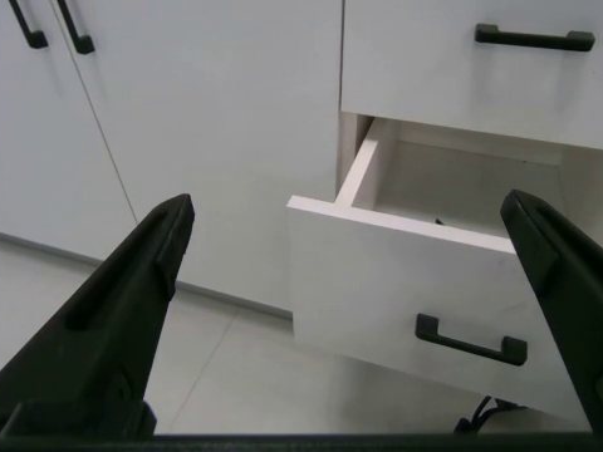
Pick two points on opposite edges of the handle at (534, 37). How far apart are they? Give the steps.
True span ≈ 10.4 cm
Edges: (475, 33), (594, 42)
Apparent span = √((594 - 475)² + (42 - 33)²) = 119 px
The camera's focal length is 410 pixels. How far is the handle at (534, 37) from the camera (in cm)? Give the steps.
Depth = focal length · true span / apparent span = 410 · 10.4 / 119 = 35.8 cm
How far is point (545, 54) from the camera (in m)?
0.404
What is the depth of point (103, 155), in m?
0.668
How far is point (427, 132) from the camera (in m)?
0.720
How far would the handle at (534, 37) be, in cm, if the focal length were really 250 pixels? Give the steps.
Depth = focal length · true span / apparent span = 250 · 10.4 / 119 = 21.8 cm
